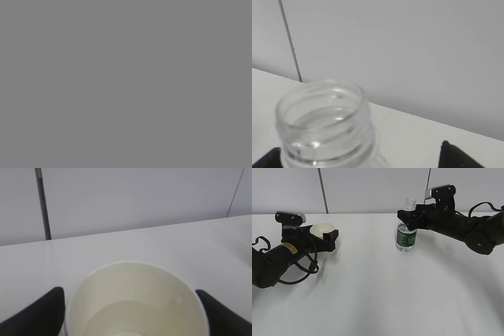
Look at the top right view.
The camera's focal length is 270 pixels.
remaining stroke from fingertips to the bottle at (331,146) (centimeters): 17.6
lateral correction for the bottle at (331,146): left
